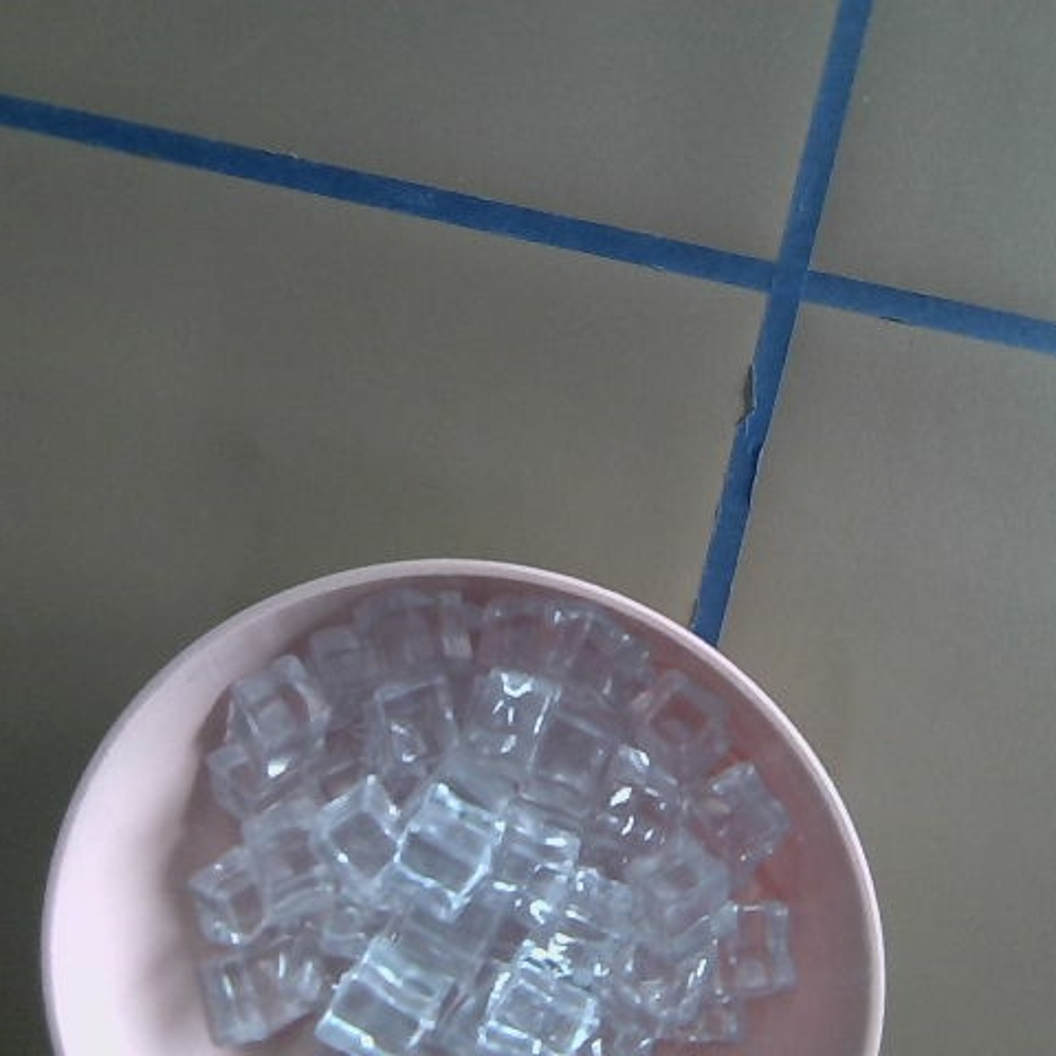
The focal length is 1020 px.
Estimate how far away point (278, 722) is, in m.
0.279
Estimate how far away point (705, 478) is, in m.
0.329
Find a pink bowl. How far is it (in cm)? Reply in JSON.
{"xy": [144, 823], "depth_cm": 27.4}
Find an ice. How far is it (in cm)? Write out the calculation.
Pixel: (680, 720)
Edges: (646, 688), (718, 760)
Span in pixels = √((718 - 646)² + (760 - 688)²) = 102 px
Physical span ≈ 2.9 cm
Depth = focal length × physical span / span in pixels = 1020 × 2.9 / 102 = 29.0 cm
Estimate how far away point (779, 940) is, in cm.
28.7
